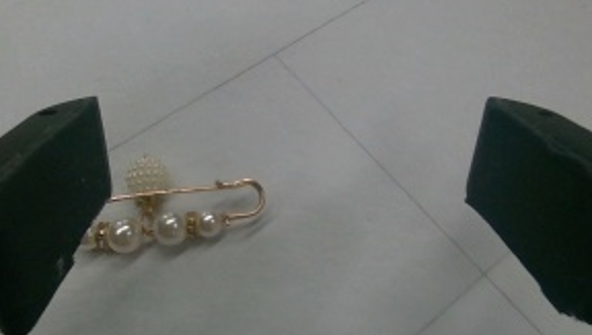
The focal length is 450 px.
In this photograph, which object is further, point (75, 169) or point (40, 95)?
point (40, 95)

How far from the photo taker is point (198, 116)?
0.457ft

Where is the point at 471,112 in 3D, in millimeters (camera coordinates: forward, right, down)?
(147, 56, -18)

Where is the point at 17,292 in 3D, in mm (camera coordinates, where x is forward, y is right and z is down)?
(65, -43, 19)

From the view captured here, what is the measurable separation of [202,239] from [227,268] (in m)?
0.01

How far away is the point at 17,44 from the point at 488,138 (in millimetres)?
150

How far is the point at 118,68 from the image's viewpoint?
14.5cm

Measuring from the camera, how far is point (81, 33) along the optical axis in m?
0.15

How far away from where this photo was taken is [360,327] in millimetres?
116

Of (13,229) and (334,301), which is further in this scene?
(334,301)

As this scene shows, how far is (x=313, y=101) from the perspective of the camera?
14.5cm

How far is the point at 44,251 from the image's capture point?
0.07 m

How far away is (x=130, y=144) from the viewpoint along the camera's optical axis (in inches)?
5.25

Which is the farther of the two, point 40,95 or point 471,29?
point 471,29

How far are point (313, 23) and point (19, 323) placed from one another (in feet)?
0.43

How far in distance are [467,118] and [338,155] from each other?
0.04m

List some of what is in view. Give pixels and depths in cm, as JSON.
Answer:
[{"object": "gold pin brooch", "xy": [173, 218], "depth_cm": 11.8}]

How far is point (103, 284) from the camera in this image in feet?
0.38
